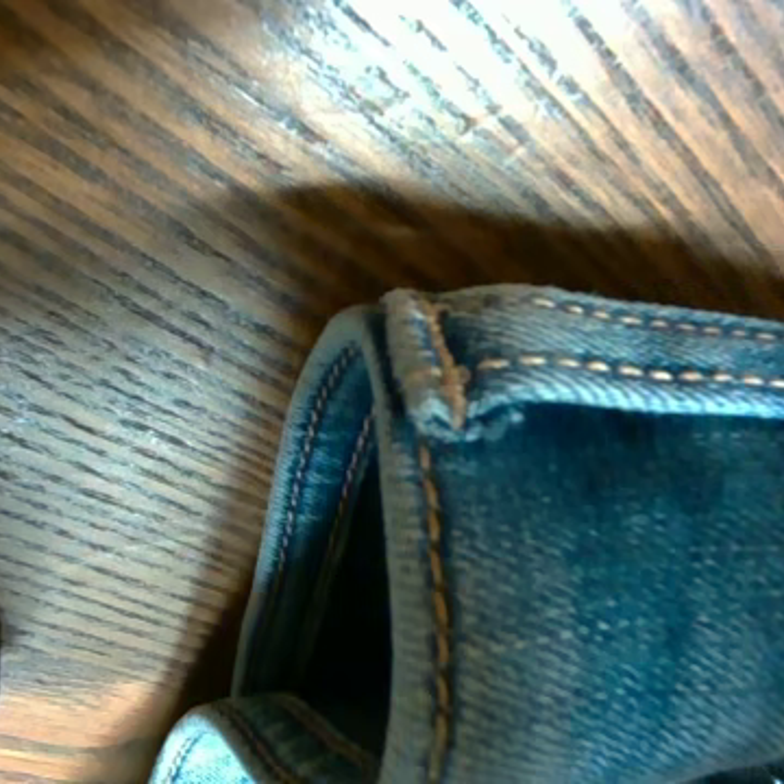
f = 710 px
What lateral offset do the fingertips have to make up to be aligned with the blue jeans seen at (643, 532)? Round it. Say it as you would aloud.
Answer:
three centimetres to the right
Up or down from the gripper's aim in the wrist cam: how far to the blue jeans? Round it. Say it as you would aloud.
Answer:
four centimetres up
